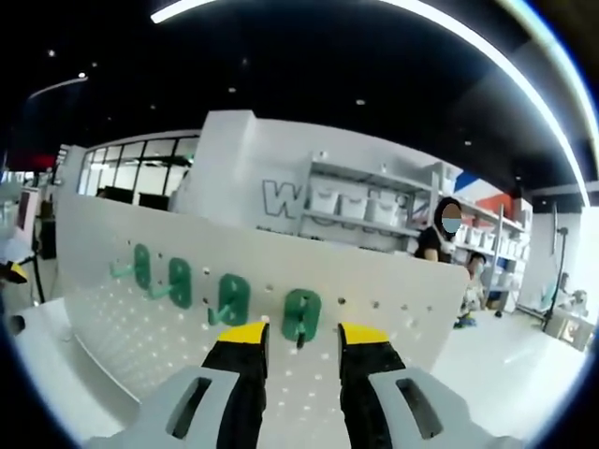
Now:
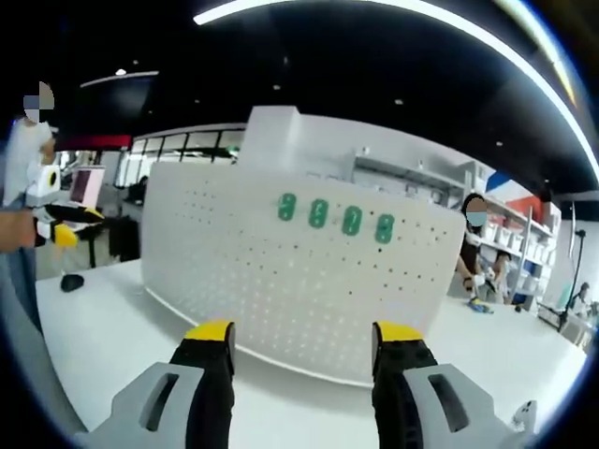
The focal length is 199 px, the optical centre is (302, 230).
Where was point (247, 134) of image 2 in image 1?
[201, 141]
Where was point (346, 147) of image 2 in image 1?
[303, 151]
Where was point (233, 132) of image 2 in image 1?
[190, 139]
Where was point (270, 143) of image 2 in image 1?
[224, 150]
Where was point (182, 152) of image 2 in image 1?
[140, 160]
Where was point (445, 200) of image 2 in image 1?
[411, 203]
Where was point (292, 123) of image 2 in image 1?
[247, 129]
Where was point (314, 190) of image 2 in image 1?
[169, 244]
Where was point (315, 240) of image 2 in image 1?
[185, 329]
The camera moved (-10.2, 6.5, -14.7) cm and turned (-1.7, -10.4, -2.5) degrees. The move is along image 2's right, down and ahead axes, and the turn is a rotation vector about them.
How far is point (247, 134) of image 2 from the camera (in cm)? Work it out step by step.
In image 1: (201, 141)
Lens distortion: too large to triangulate
Depth by eye ≈ 270.1 cm
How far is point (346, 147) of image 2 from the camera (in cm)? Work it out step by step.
In image 1: (303, 151)
Lens distortion: too large to triangulate
Depth by eye ≈ 259.2 cm
